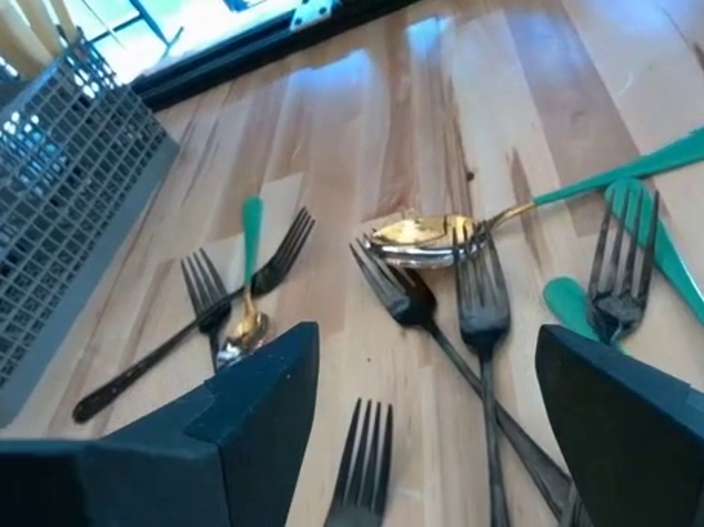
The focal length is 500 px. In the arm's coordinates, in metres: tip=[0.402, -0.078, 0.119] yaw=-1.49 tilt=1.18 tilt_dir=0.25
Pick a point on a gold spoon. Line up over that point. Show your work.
Gold spoon: at (414, 237)
Where the gripper would land: (532, 524)
Gap right in the image ≈ -0.029 m
Gap up in the image ≈ 0.143 m
Image right, in the arm's axes = (cos(yaw), sin(yaw)) = (cos(-1.49), sin(-1.49)) = (0.081, -0.997)
Image up, in the arm's axes = (-sin(yaw), cos(yaw)) = (0.997, 0.081)
Move = gap right · image right + gap up · image up = -0.029 · (0.081, -0.997) + 0.143 · (0.997, 0.081) = (0.140, 0.040) m
Target = tip + move = (0.402, -0.078) + (0.140, 0.040) = (0.542, -0.038) m
Distance to move = √(0.140² + 0.040²) = 0.146 m
Lined up already (within 0.02 m)? 0.146 ≥ 0.02, so no
